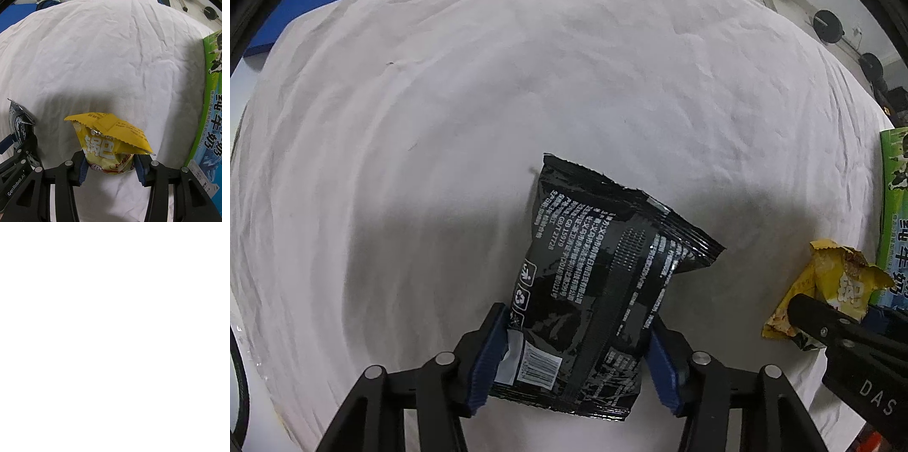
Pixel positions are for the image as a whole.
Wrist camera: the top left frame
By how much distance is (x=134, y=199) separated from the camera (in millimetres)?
119

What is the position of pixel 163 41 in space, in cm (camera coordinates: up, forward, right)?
(7.5, 8.4, 5.6)

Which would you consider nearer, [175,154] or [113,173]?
[113,173]

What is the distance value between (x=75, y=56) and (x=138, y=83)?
70 mm

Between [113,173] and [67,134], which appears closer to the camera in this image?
[113,173]

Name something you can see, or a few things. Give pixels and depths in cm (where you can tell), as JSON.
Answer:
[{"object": "yellow snack bag", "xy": [105, 142], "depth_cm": 7.6}, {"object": "black bag", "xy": [20, 123]}]

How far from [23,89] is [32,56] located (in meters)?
0.045

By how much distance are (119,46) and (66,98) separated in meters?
0.076

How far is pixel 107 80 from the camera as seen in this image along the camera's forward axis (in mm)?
97

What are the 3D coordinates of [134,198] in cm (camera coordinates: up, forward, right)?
(-13.3, 11.8, 3.6)

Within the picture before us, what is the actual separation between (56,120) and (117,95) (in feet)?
0.239

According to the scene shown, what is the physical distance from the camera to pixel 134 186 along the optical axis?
11.4 centimetres

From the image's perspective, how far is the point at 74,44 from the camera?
0.303 feet

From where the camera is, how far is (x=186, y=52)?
8.3cm

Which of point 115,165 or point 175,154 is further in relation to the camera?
point 175,154

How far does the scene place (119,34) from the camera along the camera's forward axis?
0.287 feet

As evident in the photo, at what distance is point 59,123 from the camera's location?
108 mm

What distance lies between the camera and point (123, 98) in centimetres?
9.8
